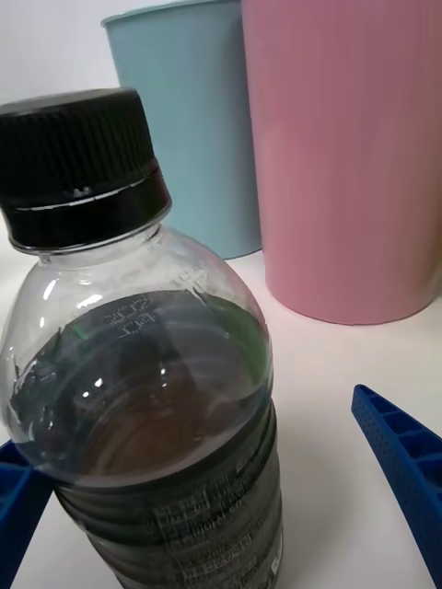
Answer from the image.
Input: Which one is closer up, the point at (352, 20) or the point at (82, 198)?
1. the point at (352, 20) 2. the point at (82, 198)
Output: 2.
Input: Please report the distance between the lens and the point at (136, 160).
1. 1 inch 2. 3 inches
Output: 2.
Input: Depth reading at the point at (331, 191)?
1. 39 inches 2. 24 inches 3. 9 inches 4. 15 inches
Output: 3.
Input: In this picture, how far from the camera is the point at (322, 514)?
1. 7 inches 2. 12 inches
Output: 1.
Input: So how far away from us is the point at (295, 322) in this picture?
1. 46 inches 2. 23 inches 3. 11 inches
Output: 3.
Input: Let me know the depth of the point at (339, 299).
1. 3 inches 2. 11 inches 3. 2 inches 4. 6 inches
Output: 2.
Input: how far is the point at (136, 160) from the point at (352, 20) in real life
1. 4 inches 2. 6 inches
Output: 2.
